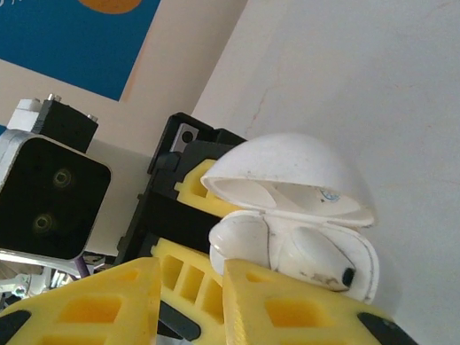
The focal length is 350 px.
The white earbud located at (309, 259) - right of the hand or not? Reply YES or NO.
YES
